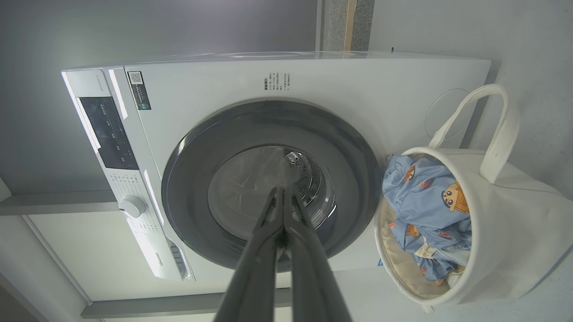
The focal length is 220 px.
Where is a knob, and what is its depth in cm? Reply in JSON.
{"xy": [132, 206], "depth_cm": 48.2}
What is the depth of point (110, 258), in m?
1.382
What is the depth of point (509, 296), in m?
0.376
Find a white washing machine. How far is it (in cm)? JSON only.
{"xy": [215, 128], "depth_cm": 37.5}
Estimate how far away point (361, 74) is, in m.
0.401
